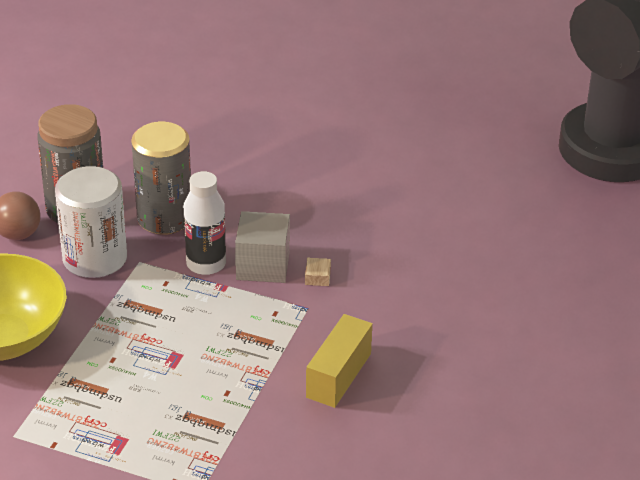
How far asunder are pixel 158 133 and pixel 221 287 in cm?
19.2

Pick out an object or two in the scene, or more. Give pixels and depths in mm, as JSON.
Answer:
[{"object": "can", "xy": [161, 176], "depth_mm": 1919}]

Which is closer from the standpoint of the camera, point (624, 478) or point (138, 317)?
point (624, 478)

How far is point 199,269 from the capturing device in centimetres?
192.2

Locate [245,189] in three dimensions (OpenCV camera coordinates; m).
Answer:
(-0.091, -0.061, 2.048)

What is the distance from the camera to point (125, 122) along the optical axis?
214.9 centimetres

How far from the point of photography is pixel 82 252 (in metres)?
1.89

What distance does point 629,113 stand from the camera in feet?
6.67

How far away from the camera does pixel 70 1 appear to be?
2368mm

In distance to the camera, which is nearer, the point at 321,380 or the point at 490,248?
the point at 321,380

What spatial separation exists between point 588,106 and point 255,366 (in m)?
0.56

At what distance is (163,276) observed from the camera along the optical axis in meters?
1.92

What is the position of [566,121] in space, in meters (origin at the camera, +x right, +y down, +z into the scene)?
(0.309, -0.148, 2.107)

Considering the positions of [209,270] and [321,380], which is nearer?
[321,380]

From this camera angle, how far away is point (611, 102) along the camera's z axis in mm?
2027

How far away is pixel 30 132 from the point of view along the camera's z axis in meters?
2.13

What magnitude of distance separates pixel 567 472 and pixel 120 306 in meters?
0.53

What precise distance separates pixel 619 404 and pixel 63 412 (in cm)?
58.5
